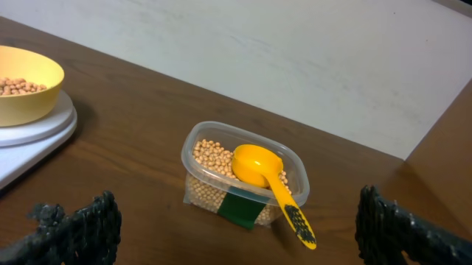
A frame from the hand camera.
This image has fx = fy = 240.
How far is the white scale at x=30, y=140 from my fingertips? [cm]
The white scale at x=30, y=140 is 27.5 cm away.

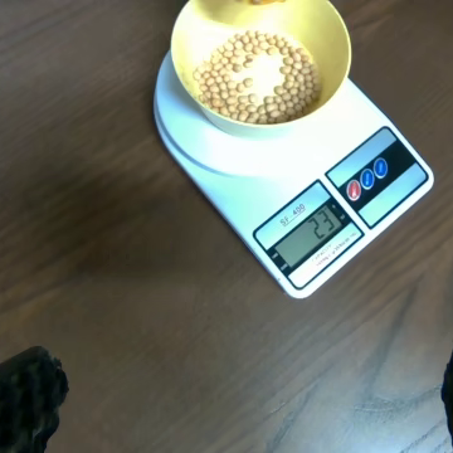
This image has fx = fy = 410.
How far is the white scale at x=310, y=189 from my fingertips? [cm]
The white scale at x=310, y=189 is 22.7 cm away.

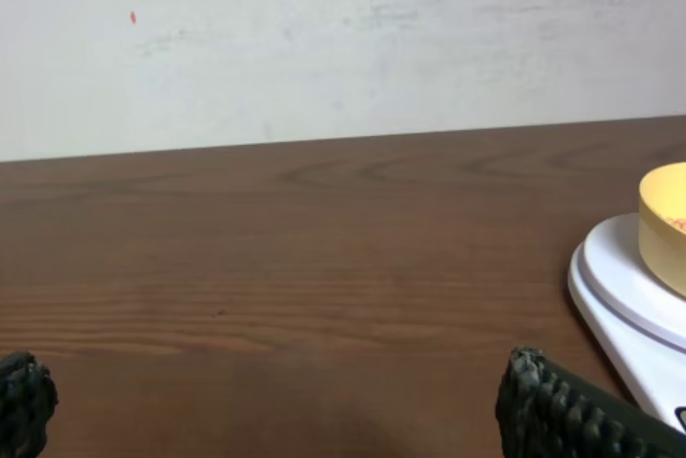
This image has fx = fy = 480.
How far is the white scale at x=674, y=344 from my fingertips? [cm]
The white scale at x=674, y=344 is 27.5 cm away.

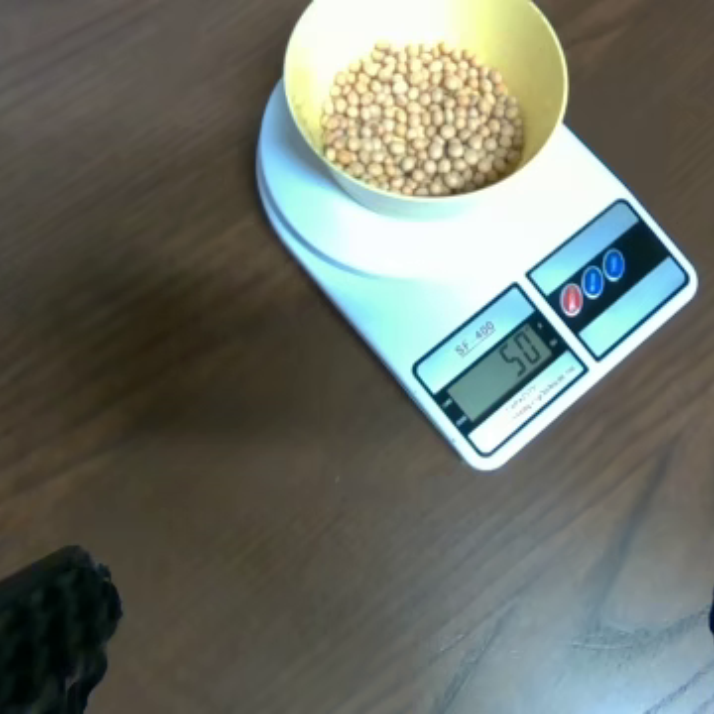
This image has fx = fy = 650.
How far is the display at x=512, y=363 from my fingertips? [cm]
The display at x=512, y=363 is 21.7 cm away.

